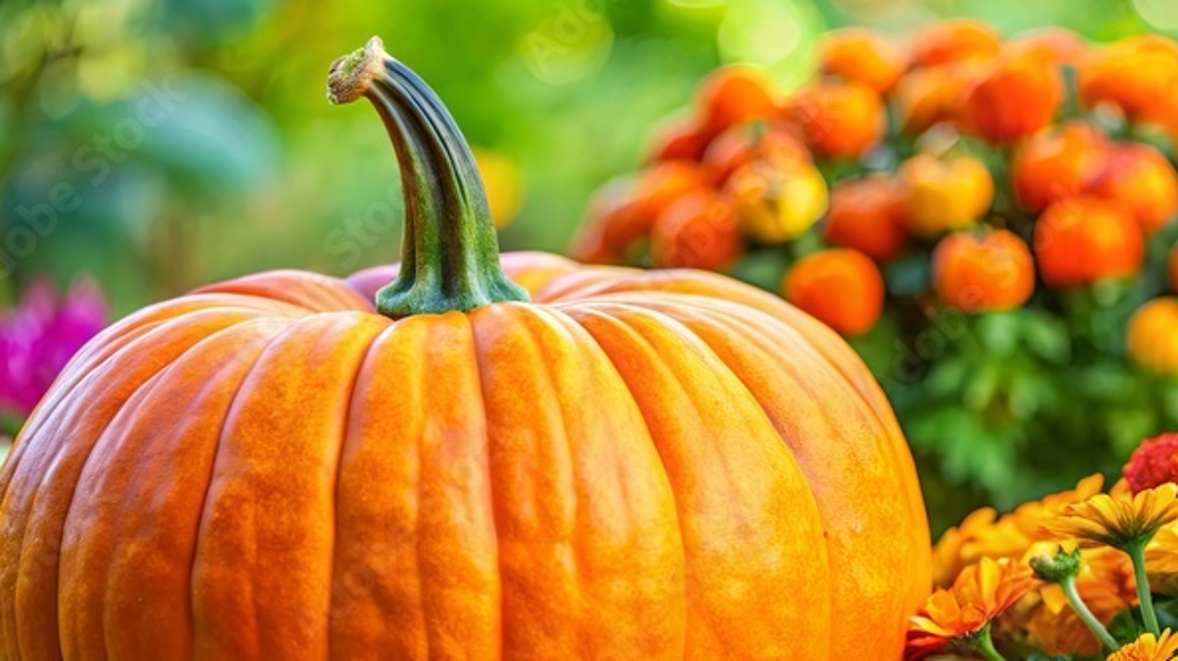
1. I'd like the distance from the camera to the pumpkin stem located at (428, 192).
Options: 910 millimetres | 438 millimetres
910 millimetres
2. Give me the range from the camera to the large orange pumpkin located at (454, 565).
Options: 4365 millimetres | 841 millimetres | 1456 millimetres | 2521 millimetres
841 millimetres
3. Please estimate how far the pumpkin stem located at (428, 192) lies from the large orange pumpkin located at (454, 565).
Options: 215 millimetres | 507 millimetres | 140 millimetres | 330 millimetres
140 millimetres
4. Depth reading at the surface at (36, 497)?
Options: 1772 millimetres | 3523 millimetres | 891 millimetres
891 millimetres
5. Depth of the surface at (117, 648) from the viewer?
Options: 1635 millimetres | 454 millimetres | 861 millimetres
861 millimetres
